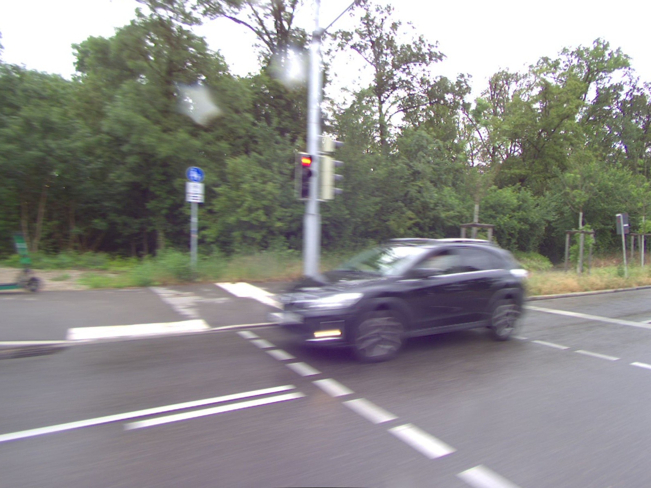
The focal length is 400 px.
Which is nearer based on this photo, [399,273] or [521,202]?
[399,273]

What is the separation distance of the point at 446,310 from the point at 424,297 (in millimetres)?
479

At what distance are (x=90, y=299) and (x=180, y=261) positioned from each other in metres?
3.25

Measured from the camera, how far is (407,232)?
19.2 m

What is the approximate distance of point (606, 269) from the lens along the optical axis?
600 inches

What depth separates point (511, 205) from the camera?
990 inches

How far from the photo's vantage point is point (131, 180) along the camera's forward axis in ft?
54.3

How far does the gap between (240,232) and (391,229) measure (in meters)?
7.46

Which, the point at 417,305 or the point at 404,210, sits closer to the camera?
the point at 417,305

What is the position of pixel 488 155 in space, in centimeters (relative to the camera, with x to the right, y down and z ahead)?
(467, -243, 1152)

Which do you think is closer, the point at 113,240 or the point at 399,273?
the point at 399,273

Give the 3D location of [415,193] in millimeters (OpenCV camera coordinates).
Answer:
(4494, -2400, 19962)

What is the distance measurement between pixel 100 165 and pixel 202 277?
9596 millimetres

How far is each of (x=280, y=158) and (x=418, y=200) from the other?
7881 millimetres

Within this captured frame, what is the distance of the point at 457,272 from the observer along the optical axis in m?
5.78

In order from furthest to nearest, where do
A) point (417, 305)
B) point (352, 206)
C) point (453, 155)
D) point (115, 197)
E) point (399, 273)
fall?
point (115, 197) → point (352, 206) → point (453, 155) → point (399, 273) → point (417, 305)

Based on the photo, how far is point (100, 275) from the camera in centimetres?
1103

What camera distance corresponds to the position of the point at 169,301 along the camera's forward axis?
27.8ft

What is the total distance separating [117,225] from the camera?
17.2 meters

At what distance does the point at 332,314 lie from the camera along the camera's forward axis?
5480 mm

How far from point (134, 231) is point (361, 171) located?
10.9 metres

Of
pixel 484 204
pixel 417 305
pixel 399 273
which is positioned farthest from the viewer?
pixel 484 204

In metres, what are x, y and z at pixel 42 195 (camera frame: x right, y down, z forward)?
(-10.58, -1.73, 14.94)
